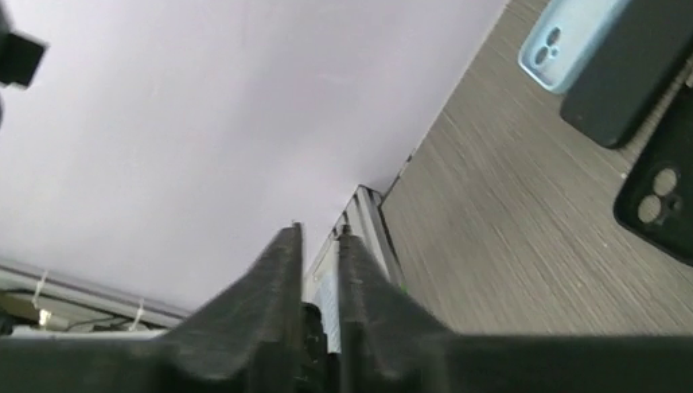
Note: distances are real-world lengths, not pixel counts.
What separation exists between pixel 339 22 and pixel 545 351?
25.36 inches

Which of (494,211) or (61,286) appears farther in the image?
(61,286)

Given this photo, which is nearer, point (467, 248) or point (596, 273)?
point (596, 273)

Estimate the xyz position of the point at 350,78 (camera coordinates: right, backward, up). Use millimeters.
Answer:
(4, -684, 139)

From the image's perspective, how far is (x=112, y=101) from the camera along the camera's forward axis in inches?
25.88

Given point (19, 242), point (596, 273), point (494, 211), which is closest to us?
point (596, 273)

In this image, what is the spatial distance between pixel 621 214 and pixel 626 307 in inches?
2.17

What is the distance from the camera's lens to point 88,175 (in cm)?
70.5

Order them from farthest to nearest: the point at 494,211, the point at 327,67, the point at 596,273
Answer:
the point at 327,67 > the point at 494,211 > the point at 596,273

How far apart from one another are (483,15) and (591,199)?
1.131 ft

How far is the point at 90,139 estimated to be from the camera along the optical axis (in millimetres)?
678

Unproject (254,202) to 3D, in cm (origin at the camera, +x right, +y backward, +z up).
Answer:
(-12.0, -76.0, -0.7)

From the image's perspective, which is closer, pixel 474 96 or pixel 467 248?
pixel 467 248

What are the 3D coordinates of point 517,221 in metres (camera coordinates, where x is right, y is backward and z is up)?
(0.131, -0.452, -0.019)

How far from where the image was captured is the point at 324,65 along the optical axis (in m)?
0.671

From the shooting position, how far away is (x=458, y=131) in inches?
22.99

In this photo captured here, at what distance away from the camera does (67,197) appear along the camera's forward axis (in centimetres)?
71.6

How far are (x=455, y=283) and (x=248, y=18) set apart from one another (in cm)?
35.9

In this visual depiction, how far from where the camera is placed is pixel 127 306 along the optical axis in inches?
31.66

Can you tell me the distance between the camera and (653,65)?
1.202 feet

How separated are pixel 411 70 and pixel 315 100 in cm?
11.9

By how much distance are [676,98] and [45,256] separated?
740mm

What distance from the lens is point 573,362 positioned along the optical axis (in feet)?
0.111
